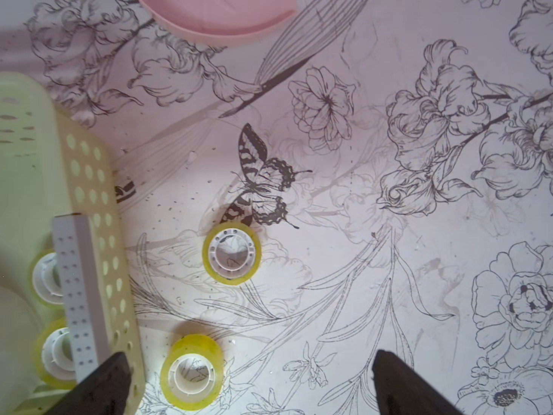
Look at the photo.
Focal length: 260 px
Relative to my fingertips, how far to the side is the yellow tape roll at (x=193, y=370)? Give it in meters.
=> 0.05m to the left or so.
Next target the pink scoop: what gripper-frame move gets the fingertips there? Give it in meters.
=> The fingertips need to go 0.03m to the left, 0.13m up and 0.18m forward.
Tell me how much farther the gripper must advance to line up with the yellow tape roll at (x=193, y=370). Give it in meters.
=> 0.08m or so.
